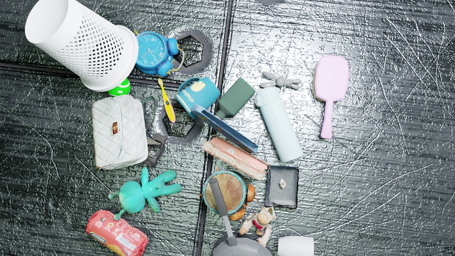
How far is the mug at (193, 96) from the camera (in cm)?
89.9
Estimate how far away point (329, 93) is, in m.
0.880
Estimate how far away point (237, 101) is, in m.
0.867
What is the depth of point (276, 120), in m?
0.857
